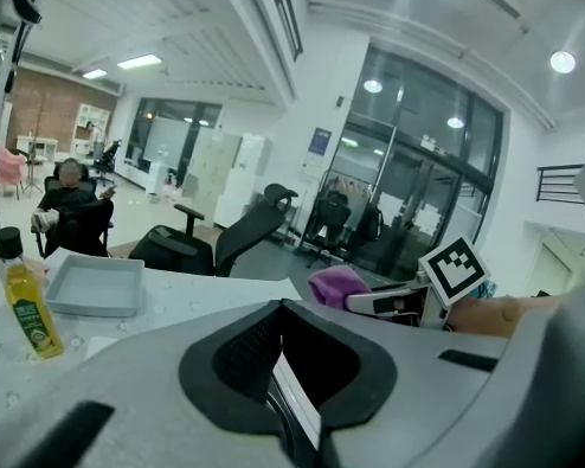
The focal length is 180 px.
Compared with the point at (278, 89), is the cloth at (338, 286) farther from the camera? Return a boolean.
false
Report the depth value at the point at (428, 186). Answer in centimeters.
The camera is 297.4 centimeters from the point at (428, 186).
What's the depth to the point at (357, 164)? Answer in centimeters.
The depth is 302.7 centimeters.
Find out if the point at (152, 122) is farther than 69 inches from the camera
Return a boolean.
true
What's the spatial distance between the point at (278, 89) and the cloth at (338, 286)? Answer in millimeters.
~2903 millimeters
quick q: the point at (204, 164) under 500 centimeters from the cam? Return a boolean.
true
